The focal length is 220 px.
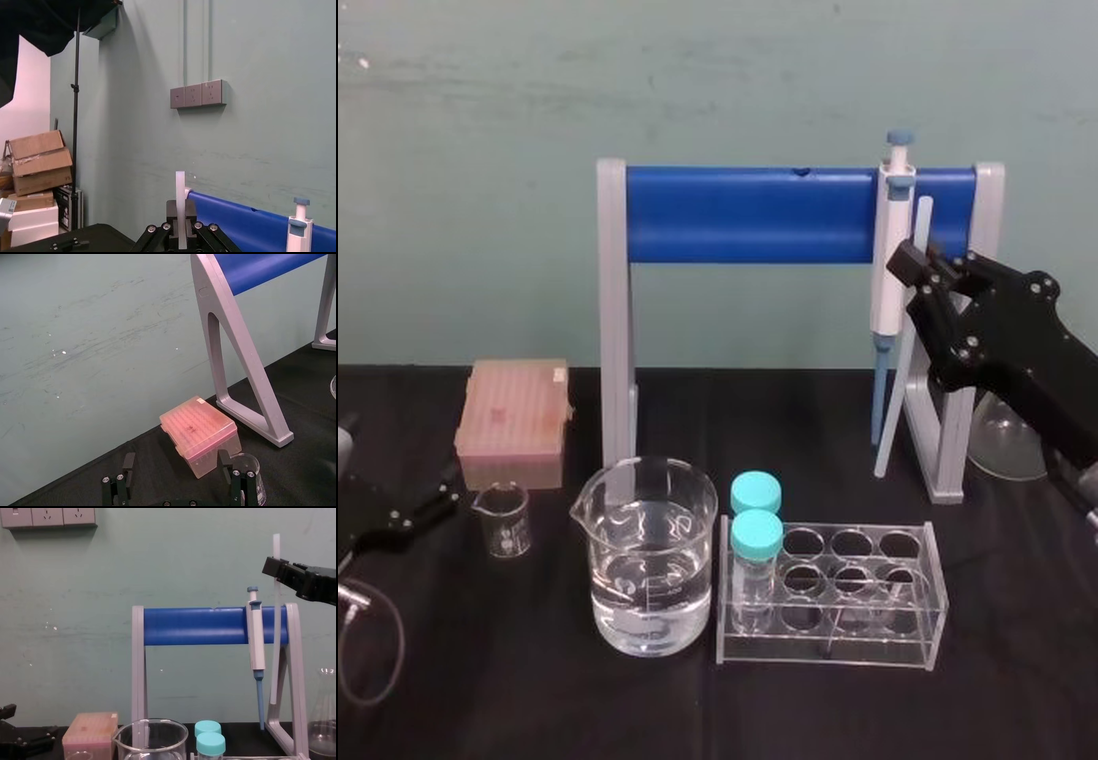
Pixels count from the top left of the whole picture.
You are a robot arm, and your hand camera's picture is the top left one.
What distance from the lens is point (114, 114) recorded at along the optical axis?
136.9 cm

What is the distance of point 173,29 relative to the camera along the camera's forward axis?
99.8cm

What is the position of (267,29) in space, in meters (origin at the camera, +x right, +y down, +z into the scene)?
(0.314, -0.307, 0.697)

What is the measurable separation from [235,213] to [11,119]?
245.4cm

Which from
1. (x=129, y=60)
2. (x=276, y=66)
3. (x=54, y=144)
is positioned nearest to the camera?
(x=276, y=66)

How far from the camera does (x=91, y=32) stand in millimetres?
1414

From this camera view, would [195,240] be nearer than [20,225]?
Yes

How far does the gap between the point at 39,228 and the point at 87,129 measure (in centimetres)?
74.6

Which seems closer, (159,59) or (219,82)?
(219,82)

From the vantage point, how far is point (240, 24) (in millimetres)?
763

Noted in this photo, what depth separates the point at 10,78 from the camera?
43.89 inches

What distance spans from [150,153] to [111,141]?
386 mm

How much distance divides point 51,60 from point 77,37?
139.0 centimetres

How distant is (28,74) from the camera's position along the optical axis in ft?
7.320

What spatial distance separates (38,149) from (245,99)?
60.50 inches

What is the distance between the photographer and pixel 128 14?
4.143 feet

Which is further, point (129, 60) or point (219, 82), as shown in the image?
point (129, 60)

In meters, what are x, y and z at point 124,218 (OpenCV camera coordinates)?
(-0.254, 0.543, 1.279)

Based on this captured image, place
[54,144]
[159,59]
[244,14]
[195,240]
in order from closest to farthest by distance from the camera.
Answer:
[195,240] < [244,14] < [159,59] < [54,144]

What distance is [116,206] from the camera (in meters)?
1.347

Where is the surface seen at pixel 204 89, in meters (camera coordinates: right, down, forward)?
(0.136, -0.136, 0.823)

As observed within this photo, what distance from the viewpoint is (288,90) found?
0.650 meters

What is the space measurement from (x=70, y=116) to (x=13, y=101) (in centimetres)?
71.0
